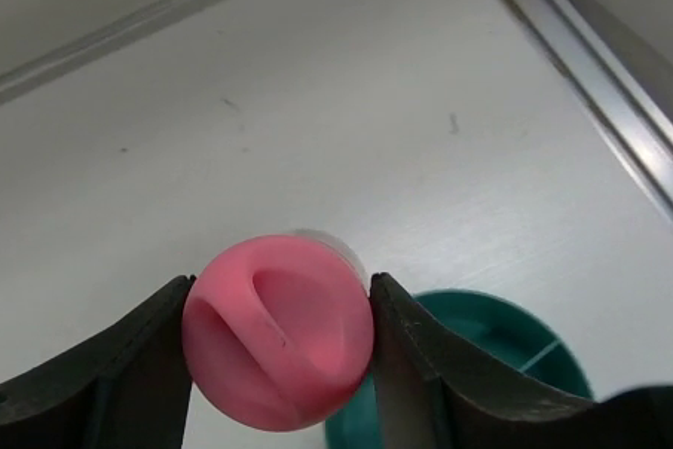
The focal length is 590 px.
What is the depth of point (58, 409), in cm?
6.9
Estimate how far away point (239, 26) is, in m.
0.57
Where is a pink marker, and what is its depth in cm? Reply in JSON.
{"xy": [277, 314], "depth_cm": 12.8}
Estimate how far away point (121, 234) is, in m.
0.51
